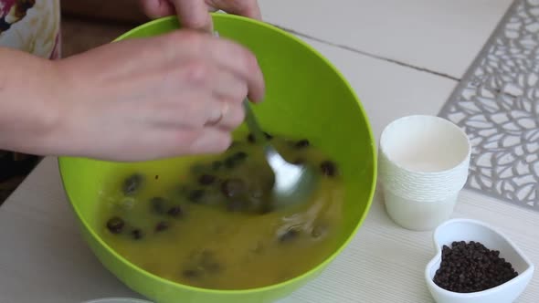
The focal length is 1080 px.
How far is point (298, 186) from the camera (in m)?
0.88
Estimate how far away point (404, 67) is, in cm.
103.1
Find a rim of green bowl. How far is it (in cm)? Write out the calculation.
Location: (286, 281)
Endpoints: (168, 284), (330, 62)
Size in the image = sqrt((330 - 168)^2 + (284 - 62)^2) = 275 px
Physical size ≈ 18.8 cm
Distance = focal length * physical size / size in the image = 1080 * 18.8 / 275 = 73.8 cm
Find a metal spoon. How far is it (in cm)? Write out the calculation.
Location: (282, 169)
Endpoints: (243, 101), (304, 201)
Size in the image = sqrt((304 - 243)^2 + (201 - 101)^2) = 117 px
Physical size ≈ 9.5 cm
Distance = focal length * physical size / size in the image = 1080 * 9.5 / 117 = 87.7 cm
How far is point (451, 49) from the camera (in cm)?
105.2
